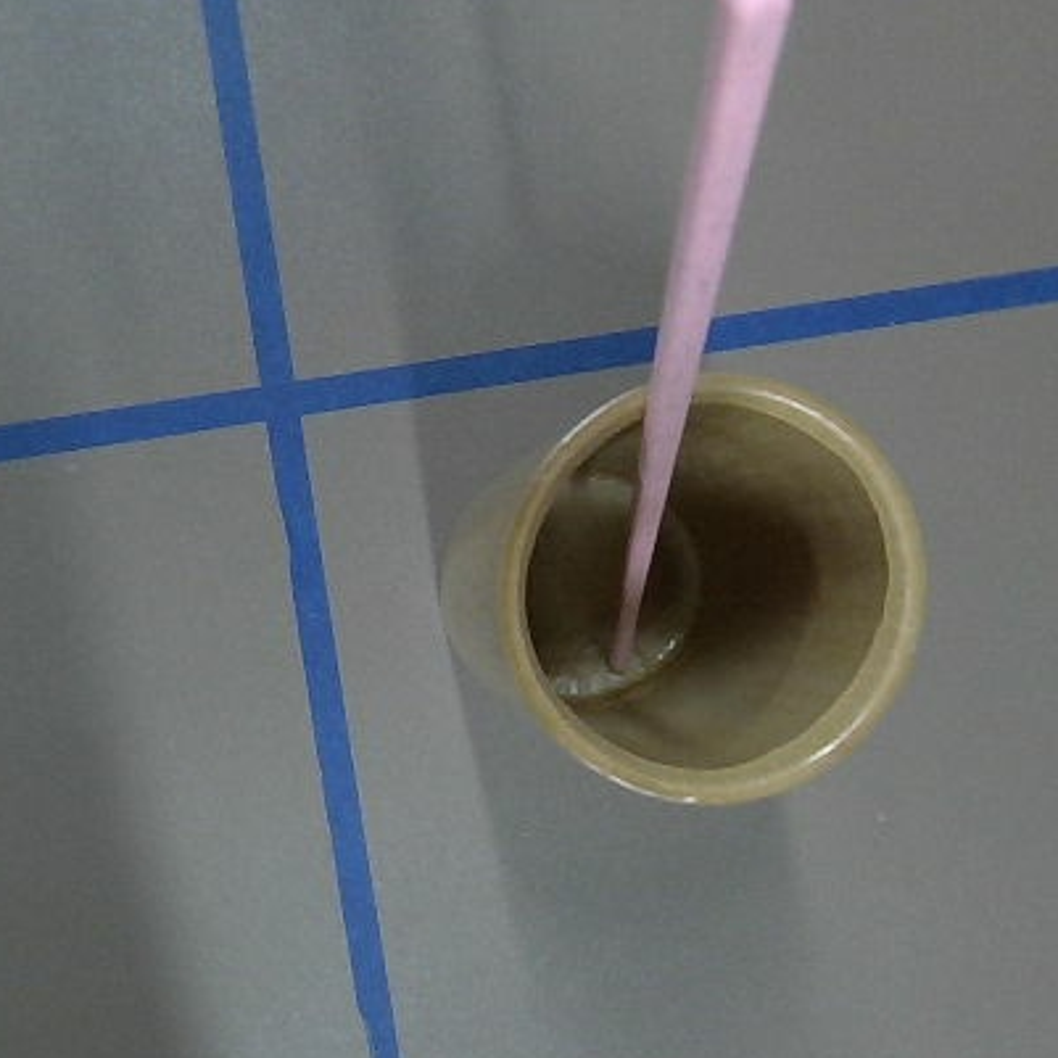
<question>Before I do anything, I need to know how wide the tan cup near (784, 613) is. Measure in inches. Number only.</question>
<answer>3.2</answer>
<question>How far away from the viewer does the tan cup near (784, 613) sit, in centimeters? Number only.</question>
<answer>28.7</answer>
